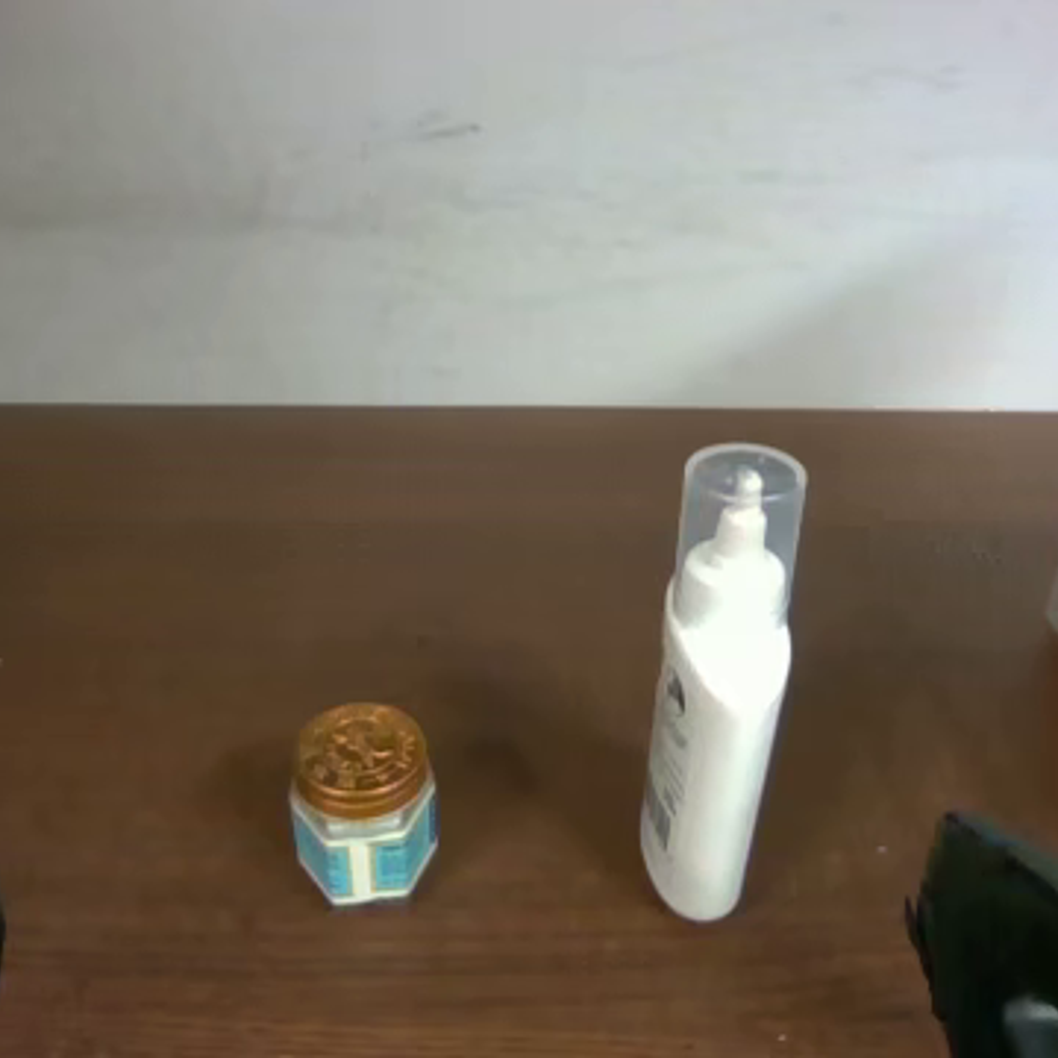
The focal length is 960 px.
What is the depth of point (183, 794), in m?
0.334
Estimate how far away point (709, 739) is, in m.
0.246
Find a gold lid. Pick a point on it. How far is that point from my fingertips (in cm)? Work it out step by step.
Where the fingertips would meet: at (458, 869), depth ≈ 9.5 cm
Gold lid: at (362, 765), depth ≈ 27.4 cm
Ahead = object depth - fingertip depth = 27.4 - 9.5 = 17.9 cm
Right of the fingertips ≈ -2.9 cm
Down from the fingertips ≈ 3.4 cm
Distance = √(ahead² + right² + down²) = √(17.9² + (-2.9)² + 3.4²) = 18.4 cm
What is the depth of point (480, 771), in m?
0.343
